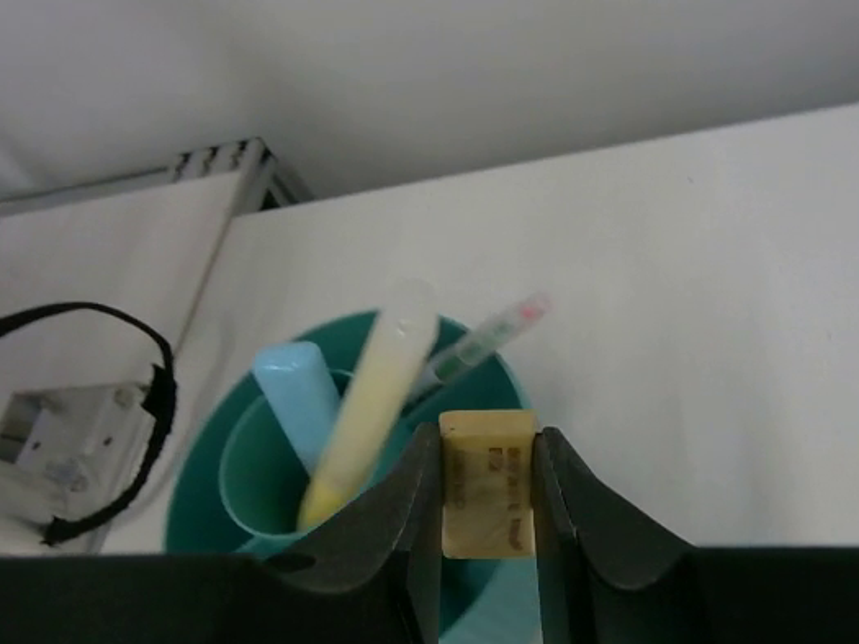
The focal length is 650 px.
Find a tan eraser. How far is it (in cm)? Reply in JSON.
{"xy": [485, 445], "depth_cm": 13.7}
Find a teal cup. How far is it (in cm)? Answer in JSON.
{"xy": [241, 478], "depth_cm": 22.8}
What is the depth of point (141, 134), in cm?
58.1
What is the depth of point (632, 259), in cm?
37.4
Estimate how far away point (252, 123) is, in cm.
56.0
